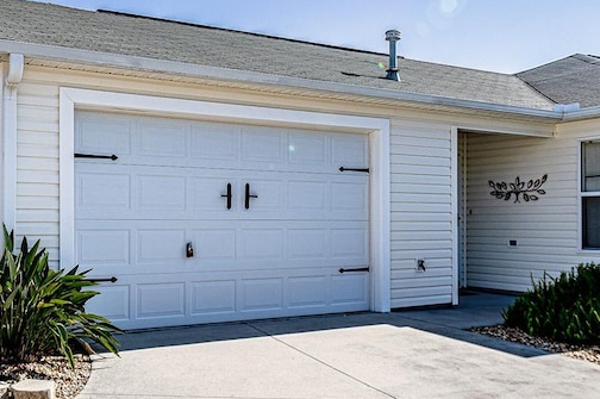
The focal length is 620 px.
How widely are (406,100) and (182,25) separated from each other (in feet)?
13.5

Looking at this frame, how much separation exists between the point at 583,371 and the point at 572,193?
5.05 meters

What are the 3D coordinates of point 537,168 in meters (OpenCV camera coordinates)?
(3.82, -0.49, 10.64)

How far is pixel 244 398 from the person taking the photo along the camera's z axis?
4519mm

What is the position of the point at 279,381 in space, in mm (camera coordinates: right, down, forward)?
(-190, 1491, 4991)

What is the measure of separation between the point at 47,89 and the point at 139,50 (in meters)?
1.30

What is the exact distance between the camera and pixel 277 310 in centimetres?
790

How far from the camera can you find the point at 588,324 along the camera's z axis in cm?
674

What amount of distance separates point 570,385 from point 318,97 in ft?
14.7

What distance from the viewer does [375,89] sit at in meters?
8.18

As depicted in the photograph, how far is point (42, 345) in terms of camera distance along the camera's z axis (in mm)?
5037

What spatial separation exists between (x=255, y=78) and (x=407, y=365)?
3.63m

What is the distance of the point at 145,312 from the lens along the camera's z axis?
6.91m

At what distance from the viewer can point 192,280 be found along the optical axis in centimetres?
724

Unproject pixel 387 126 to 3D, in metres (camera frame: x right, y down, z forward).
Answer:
(1.15, -0.99, 8.70)

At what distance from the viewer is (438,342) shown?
22.0 ft

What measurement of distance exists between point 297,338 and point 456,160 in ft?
14.5

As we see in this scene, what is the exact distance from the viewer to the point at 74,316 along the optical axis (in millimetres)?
5037
